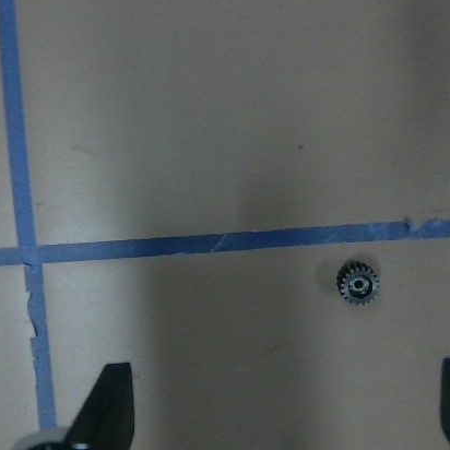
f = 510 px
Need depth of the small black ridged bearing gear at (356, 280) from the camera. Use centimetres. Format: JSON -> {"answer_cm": 25.9}
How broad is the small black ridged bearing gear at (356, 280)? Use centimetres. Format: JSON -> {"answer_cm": 2.3}
